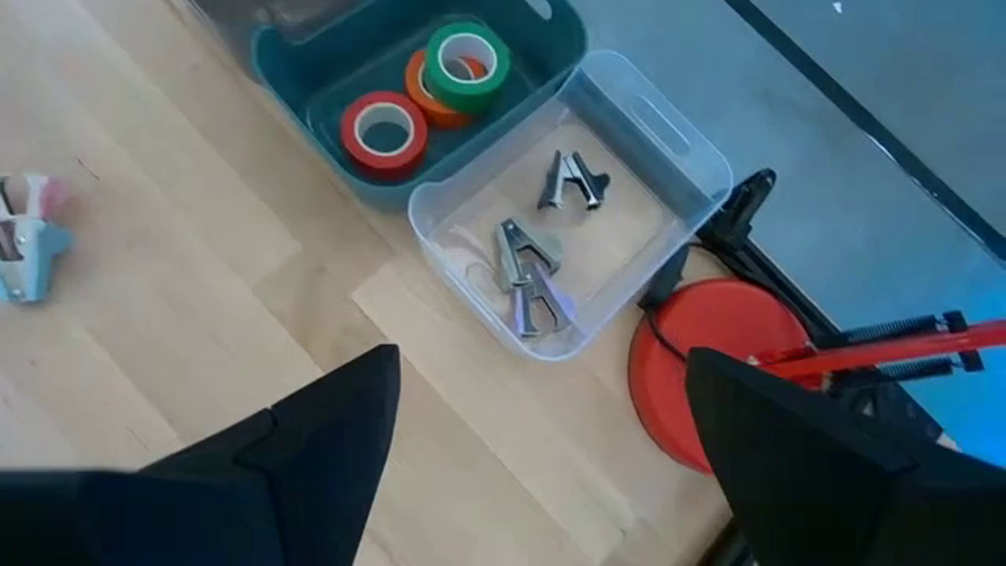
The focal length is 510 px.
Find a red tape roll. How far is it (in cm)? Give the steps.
Location: (382, 107)
Edges: (353, 102), (417, 165)
Span in the image = √((417 - 353)² + (165 - 102)²) = 90 px
Actual span ≈ 6.7 cm
Depth = focal length · actual span / span in the image = 510 · 6.7 / 90 = 38.0 cm
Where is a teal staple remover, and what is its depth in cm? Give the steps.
Location: (36, 241)
Edges: (36, 175), (36, 301)
Span in the image = 301 - 175 = 126 px
Actual span ≈ 8.2 cm
Depth = focal length · actual span / span in the image = 510 · 8.2 / 126 = 33.2 cm
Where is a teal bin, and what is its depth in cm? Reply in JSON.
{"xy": [319, 69], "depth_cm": 38.0}
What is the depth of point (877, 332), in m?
0.29
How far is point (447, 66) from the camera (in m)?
0.38
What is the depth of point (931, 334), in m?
0.27
